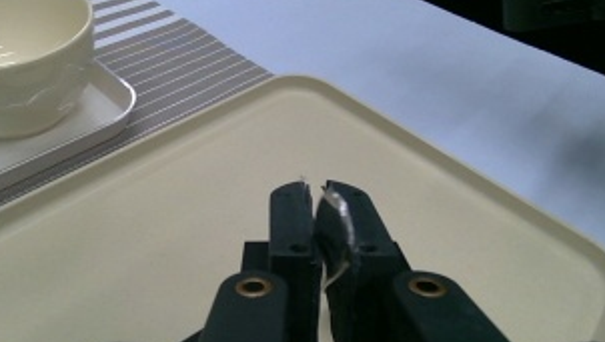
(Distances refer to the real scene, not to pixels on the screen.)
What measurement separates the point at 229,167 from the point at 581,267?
21.7 centimetres

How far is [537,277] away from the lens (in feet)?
0.827

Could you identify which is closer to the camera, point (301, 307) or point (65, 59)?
point (301, 307)

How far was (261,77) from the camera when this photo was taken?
363 mm

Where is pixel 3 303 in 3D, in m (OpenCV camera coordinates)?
(-0.139, 0.061, 0.188)

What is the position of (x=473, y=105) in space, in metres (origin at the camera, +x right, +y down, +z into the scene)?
(0.143, -0.055, 0.380)

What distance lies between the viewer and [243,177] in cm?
27.3

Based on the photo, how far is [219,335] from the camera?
5.9 centimetres

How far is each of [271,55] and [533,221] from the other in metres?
0.245

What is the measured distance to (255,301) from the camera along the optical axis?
0.218ft

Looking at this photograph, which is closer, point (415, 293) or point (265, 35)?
point (415, 293)

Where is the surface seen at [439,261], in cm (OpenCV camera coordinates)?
(7.7, 5.1, 24.9)

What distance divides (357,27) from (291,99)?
0.161 metres

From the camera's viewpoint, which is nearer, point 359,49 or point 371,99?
point 371,99

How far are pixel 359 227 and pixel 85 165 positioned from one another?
8.96 inches

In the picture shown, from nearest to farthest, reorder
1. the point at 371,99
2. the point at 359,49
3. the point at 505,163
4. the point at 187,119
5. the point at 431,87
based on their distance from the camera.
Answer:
the point at 187,119
the point at 505,163
the point at 371,99
the point at 431,87
the point at 359,49

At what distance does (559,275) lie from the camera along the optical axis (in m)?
0.255

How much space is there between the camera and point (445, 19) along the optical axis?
1.644 feet

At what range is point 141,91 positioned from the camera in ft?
1.059

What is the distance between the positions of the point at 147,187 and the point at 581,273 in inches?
10.15

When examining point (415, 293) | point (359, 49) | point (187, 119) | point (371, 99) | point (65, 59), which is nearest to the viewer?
point (415, 293)

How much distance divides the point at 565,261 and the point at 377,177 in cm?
11.9

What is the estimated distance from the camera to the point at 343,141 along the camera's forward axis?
31.4 centimetres
